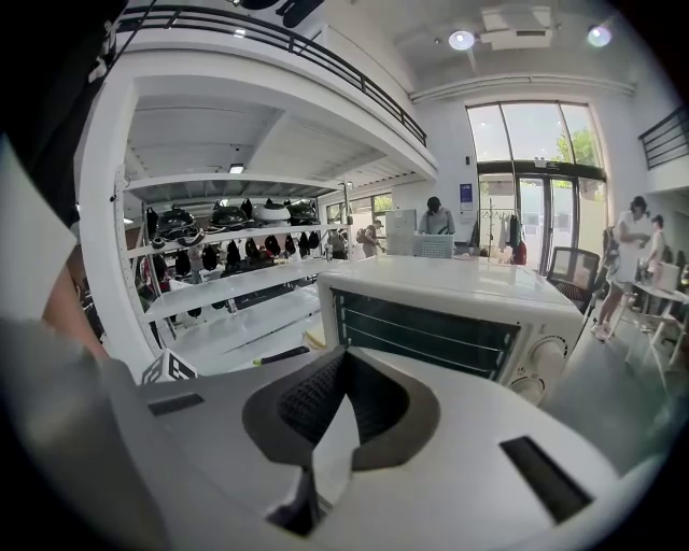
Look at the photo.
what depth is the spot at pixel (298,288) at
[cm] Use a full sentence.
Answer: The spot at pixel (298,288) appears at a camera distance of 223 centimeters.
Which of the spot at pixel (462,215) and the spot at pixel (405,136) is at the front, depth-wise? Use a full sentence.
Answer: For the spot at pixel (462,215) versus the spot at pixel (405,136), closer to the camera is the spot at pixel (405,136).
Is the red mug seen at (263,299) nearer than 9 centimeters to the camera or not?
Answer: I can't see the red mug here.
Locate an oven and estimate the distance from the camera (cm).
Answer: (451,312), 19 centimeters
